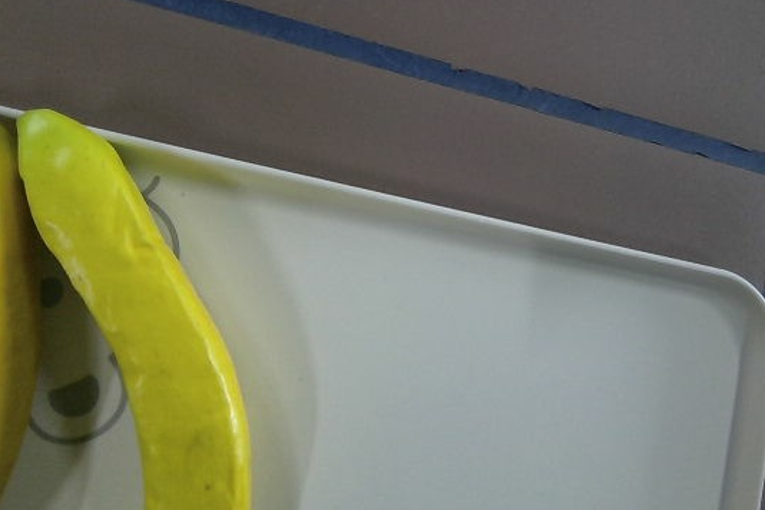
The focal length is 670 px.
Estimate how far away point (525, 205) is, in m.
0.28
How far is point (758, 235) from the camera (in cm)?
30.5
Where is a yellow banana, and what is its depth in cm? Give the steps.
Pixel: (12, 294)
Opposite edges: (12, 146), (12, 469)
Size in the image = 469 - 146 = 323 px
Actual size ~ 11.0 cm
Depth = focal length * actual size / size in the image = 670 * 11.0 / 323 = 22.8 cm
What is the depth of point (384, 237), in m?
0.27
